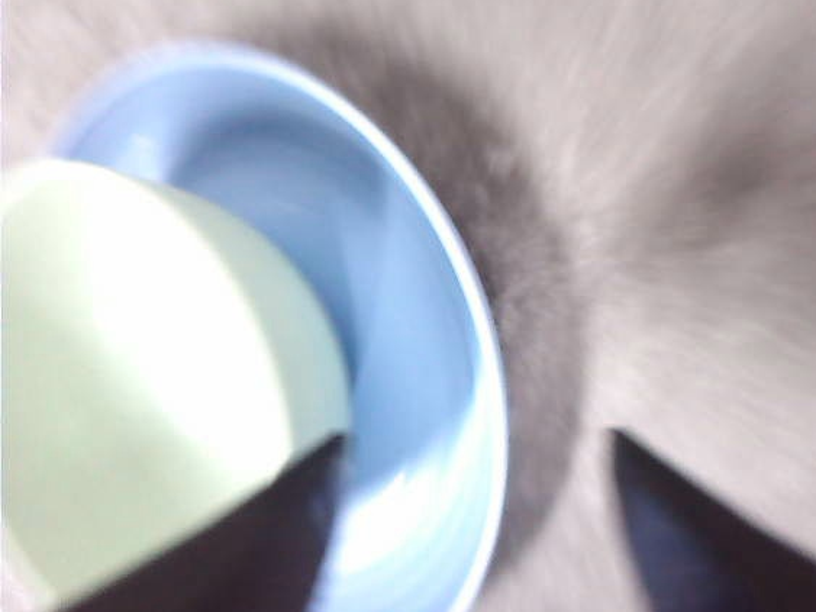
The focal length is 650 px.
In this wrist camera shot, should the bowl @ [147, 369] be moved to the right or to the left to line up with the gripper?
right

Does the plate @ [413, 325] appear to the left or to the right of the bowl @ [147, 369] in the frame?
right

